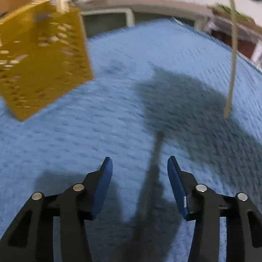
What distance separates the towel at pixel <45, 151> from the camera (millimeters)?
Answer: 164 mm
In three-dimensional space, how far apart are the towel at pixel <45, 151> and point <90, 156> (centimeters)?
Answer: 7 cm
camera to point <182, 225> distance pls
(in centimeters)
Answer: 11 cm
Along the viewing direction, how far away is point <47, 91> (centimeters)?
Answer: 20 cm
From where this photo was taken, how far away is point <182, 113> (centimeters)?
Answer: 19 cm
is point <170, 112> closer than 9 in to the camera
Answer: yes
